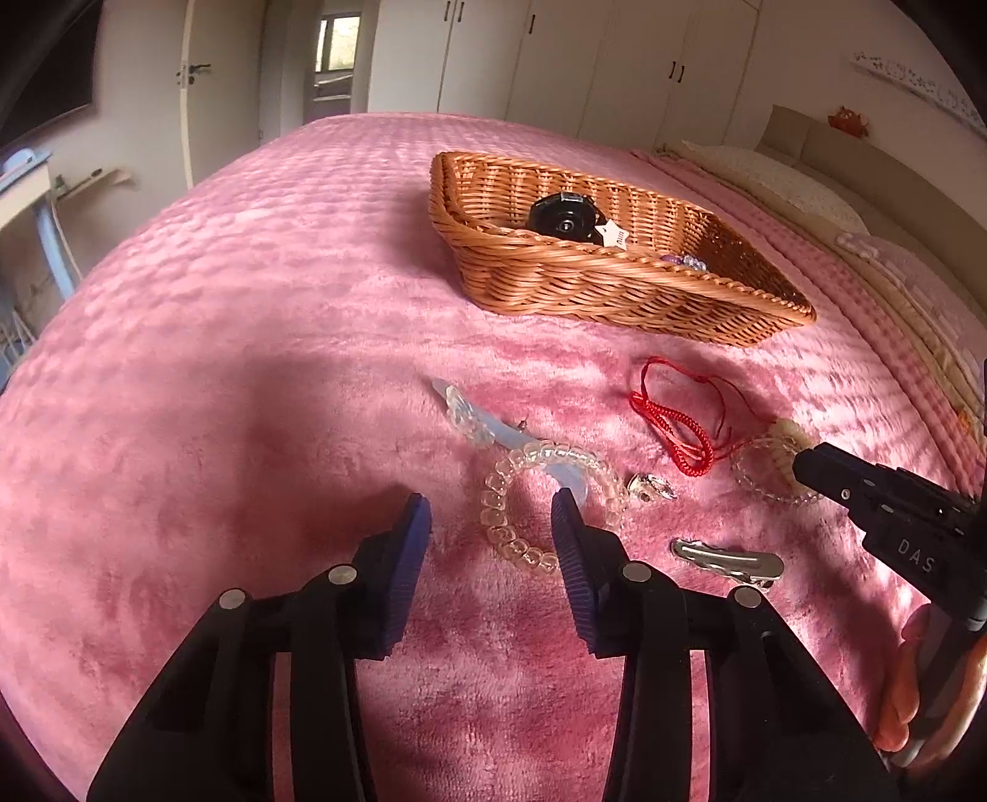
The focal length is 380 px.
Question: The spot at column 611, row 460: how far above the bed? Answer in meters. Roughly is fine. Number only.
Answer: 0.00

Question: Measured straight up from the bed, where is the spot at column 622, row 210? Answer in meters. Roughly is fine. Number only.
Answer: 0.03

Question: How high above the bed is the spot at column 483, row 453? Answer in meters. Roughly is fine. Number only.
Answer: 0.00

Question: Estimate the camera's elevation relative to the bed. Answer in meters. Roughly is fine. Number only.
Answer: 0.12

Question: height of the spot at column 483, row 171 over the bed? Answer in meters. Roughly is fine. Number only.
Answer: 0.04

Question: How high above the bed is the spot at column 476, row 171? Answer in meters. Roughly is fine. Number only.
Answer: 0.04

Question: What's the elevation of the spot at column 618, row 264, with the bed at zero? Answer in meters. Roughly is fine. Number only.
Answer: 0.05

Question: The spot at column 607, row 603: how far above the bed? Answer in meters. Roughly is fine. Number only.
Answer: 0.05

